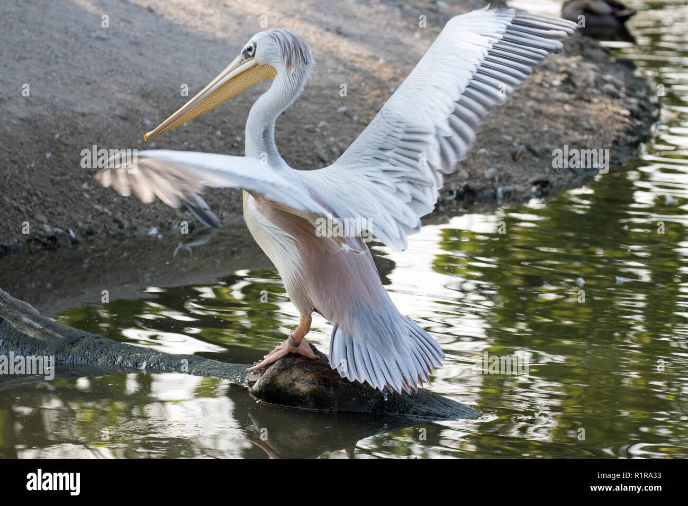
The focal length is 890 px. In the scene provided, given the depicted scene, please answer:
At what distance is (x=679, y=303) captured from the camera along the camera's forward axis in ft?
19.3

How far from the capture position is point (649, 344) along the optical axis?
17.1ft

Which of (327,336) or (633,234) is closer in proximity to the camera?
(327,336)

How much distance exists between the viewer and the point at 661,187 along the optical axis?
8656 millimetres

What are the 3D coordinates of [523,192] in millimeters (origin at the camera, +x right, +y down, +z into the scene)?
(1758, -590, 8758)

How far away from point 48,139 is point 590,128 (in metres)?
5.96

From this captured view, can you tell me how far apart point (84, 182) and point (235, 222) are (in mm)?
1313

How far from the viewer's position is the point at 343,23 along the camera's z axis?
1153 cm

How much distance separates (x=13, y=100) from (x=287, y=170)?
4.71m

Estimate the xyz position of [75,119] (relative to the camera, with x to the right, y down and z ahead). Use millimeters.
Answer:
(-2389, -1184, 7938)

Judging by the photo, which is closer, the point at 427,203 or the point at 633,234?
the point at 427,203

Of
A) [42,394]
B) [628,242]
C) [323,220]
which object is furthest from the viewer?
[628,242]

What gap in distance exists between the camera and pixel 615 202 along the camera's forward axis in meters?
8.23

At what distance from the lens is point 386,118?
448 cm

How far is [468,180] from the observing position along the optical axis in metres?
8.86

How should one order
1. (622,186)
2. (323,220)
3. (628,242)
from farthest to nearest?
(622,186) → (628,242) → (323,220)

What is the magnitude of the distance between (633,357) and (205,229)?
12.8 feet

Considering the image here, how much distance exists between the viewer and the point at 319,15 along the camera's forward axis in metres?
11.5

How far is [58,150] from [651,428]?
5.44 meters

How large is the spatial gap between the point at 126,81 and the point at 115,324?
399 centimetres

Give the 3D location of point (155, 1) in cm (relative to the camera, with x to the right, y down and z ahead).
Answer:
(-220, -294, 1043)

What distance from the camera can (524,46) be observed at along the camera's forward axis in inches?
187

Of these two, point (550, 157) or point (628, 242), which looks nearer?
point (628, 242)
